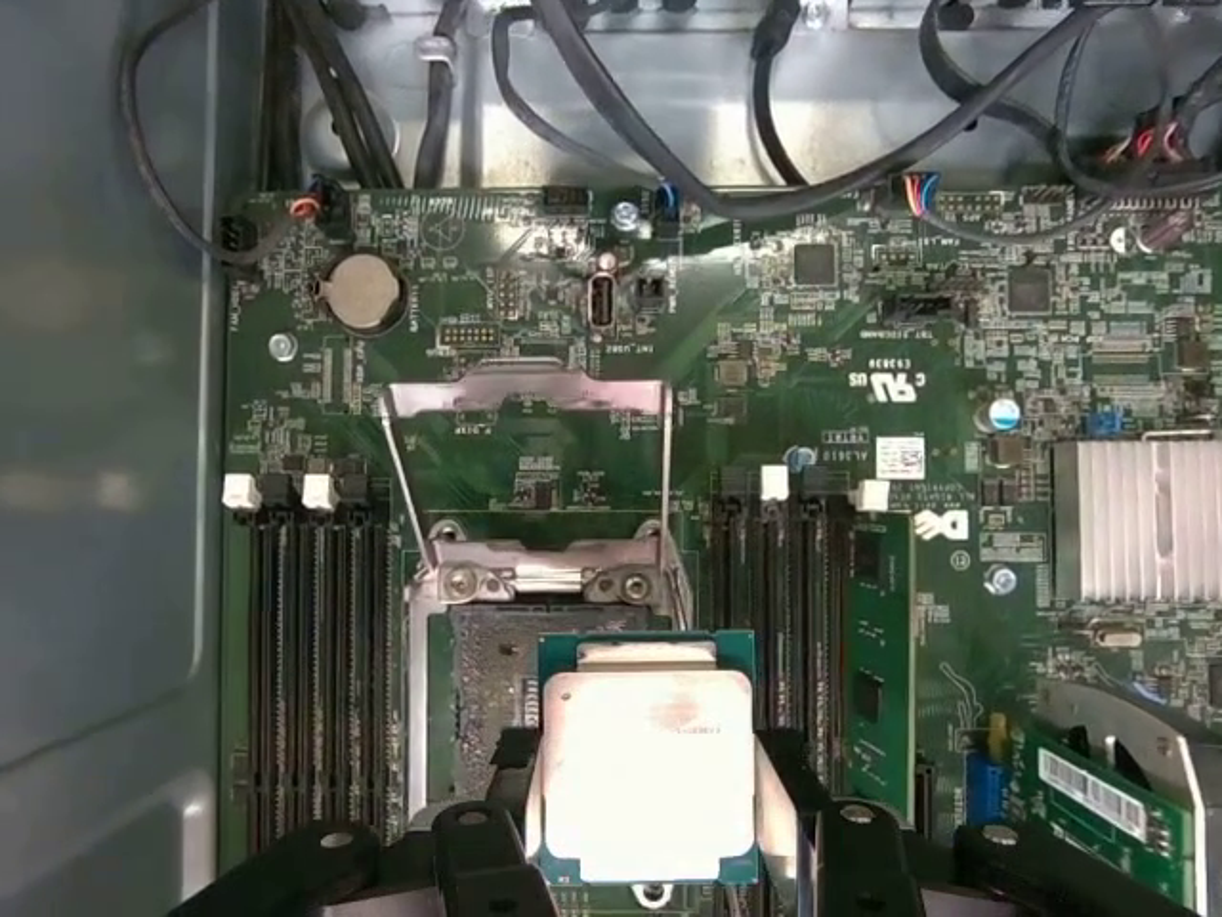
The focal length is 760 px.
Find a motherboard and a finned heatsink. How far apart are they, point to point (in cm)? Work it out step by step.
Motherboard: pixel (905, 447), depth ≈ 20.3 cm
Finned heatsink: pixel (1138, 505), depth ≈ 19.0 cm
Difference in the image plane ≈ 5.6 cm
Depth difference = 20.3 − 19.0 = 1.3 cm
Distance = √(difference in the image plane² + depth difference²) = √(5.6² + 1.3²) = 5.7 cm
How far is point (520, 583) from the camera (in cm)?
19.9
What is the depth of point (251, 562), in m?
0.202
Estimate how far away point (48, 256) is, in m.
0.147
